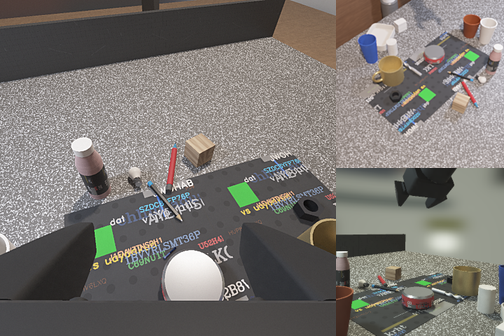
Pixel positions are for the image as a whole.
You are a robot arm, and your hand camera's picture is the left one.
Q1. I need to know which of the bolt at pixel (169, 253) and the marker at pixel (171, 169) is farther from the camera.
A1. The marker

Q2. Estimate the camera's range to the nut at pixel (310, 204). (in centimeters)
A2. 39.1 centimeters

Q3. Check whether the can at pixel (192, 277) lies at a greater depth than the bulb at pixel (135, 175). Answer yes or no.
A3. No

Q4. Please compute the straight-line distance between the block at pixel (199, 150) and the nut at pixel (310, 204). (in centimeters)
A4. 22.9 centimeters

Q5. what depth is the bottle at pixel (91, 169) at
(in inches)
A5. 13.2 inches

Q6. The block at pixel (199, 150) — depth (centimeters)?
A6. 42.7 centimeters

